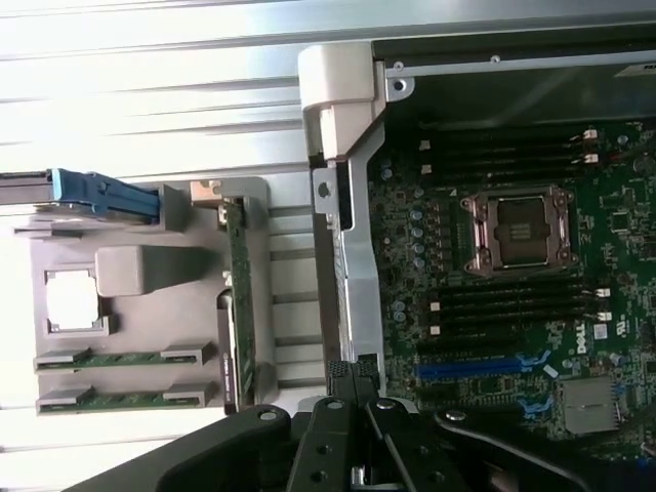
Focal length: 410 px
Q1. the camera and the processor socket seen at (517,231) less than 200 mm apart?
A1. No

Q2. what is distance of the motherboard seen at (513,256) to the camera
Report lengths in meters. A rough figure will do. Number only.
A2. 0.35

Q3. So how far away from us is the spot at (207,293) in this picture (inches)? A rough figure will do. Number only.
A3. 14

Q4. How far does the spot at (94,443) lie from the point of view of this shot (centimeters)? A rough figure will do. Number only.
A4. 37

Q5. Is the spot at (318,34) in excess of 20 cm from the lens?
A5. Yes

